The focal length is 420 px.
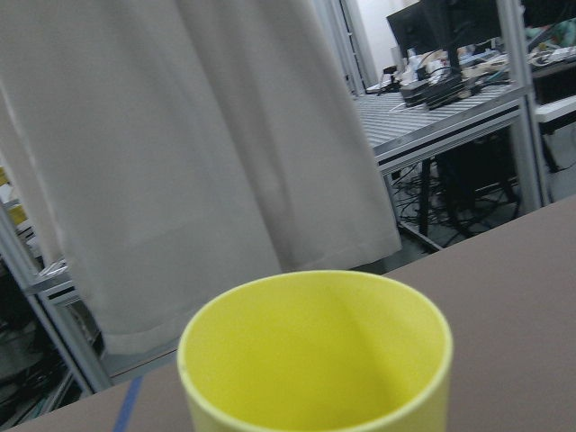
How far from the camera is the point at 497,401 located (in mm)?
225

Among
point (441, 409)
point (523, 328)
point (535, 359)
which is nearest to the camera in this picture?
point (441, 409)

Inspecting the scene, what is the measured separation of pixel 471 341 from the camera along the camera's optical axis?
0.894 ft

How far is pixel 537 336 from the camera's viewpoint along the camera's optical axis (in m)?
0.258

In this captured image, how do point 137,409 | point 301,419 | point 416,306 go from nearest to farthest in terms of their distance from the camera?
point 416,306, point 301,419, point 137,409

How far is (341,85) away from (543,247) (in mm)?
320

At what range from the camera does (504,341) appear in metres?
0.263

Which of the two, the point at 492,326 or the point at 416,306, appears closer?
the point at 416,306

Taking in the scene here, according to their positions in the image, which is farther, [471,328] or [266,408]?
[471,328]

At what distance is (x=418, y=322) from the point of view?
0.126m

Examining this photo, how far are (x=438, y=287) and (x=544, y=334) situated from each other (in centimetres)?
9.1

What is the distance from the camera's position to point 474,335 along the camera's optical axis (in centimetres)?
27.6

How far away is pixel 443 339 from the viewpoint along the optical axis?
0.377 feet

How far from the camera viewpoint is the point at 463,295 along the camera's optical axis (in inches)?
12.53

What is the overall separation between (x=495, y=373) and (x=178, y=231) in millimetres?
435

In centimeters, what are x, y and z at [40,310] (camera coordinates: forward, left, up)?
(83.1, 49.3, -18.6)

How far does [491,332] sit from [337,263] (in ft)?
1.161

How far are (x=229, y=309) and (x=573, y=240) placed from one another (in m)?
0.319

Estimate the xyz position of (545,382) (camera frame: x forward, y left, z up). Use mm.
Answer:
(225, -140, -90)

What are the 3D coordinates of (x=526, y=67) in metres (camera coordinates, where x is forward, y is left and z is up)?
(0.883, -0.504, 0.320)

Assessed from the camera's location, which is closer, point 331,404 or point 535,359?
point 331,404

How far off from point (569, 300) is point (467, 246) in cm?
11.1

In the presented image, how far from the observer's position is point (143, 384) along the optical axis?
0.356 m
